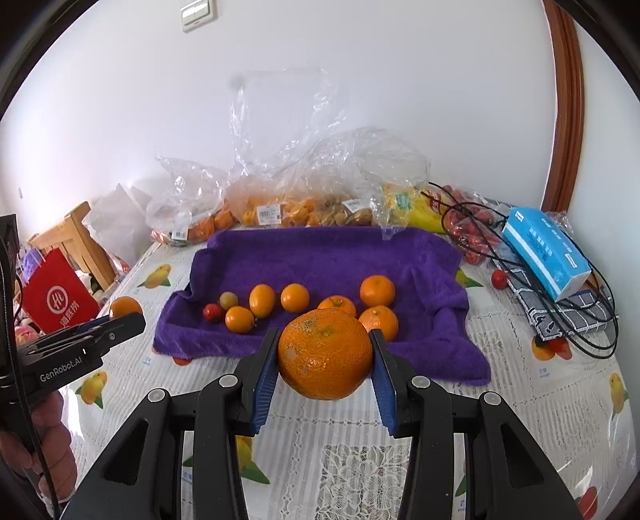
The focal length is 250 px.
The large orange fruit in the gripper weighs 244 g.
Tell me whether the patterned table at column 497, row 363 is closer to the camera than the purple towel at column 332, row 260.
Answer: Yes
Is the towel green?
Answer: No, the towel is purple.
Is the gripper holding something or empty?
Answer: The gripper is closed around a large orange fruit.
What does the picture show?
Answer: A gripper holds a large orange fruit over a table with a purple towel, smaller fruits and plastic bags of produce.
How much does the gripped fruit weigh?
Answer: The gripped fruit weighs 244 g.
